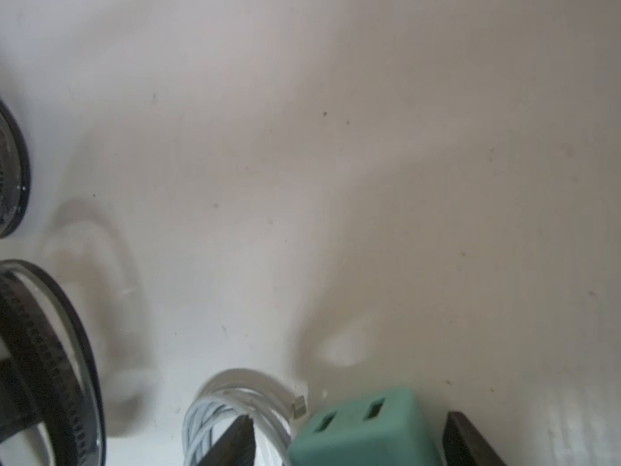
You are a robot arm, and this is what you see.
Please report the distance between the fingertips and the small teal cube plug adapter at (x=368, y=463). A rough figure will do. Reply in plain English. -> Straight-line range from the fingertips to the small teal cube plug adapter at (x=368, y=463): 2 cm.
